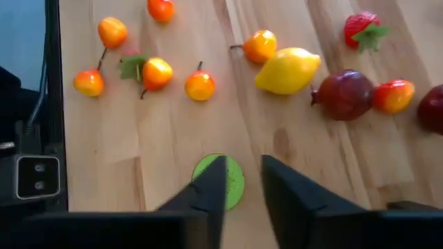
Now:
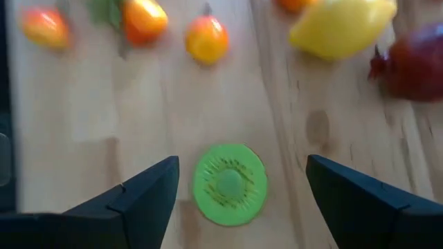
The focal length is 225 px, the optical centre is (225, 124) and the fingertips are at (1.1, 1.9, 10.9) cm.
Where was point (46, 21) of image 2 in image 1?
[91, 79]
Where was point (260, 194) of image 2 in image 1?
[239, 189]
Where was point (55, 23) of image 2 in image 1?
[97, 80]
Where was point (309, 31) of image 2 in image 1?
[265, 78]
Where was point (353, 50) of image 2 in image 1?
[296, 88]
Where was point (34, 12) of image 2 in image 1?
[85, 74]
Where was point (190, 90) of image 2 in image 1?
[189, 120]
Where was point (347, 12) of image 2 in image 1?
[287, 66]
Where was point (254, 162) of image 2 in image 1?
[234, 166]
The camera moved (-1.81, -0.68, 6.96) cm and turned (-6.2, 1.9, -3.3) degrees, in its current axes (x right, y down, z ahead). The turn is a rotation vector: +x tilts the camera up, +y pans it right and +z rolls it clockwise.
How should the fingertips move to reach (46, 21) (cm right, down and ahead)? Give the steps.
Match in image 1: (91, 79)
Lens distortion: small
With the camera's turn undone = (91, 79) rotated by (6.2, -1.9, 3.3) degrees = (80, 43)
Disparity in x = 80 - 46 = 34 px
Pixels from centre = 80 - 225 = -145 px
Depth = (focal length * move right - pixels from centre * move ahead) / disparity = (225 * (-1.81) - (-145) * 6.96) / 34 = (-407.25 - (-1009.2)) / 34 = 601.95 / 34 = 17.7 cm
Right of the camera: about -14.4 cm
Down from the camera: about -8.3 cm
From the fingertips = (right, down, depth) - fingertips = (-14.4, -8.3, 17.7) - (1.1, 1.9, 10.9) = (-15.5, -10.2, 6.8) cm
Between the fingers? no
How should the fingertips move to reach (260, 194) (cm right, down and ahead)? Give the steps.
Match in image 1: (239, 189)
Lens distortion: small
With the camera's turn undone = (239, 189) rotated by (6.2, -1.9, 3.3) degrees = (228, 164)
Disparity in x = 228 - 260 = -32 px
Pixels from centre = 228 - 225 = 3 px
Depth = (focal length * move right - pixels from centre * move ahead) / disparity = (225 * (-1.81) - 3 * 6.96) / (-32) = (-407.25 - 20.88) / (-32) = -428.13 / (-32) = 13.4 cm
Right of the camera = (x - centre x) * depth / focal length = (260 - 225) * 13.4 / 225 = 2.1 cm
Down from the camera = (y - centre y) * depth / focal length = (194 - 124) * 13.4 / 225 = 4.2 cm
From the fingertips = (right, down, depth) - fingertips = (2.1, 4.2, 13.4) - (1.1, 1.9, 10.9) = (1.0, 2.3, 2.5) cm
Between the fingers? no
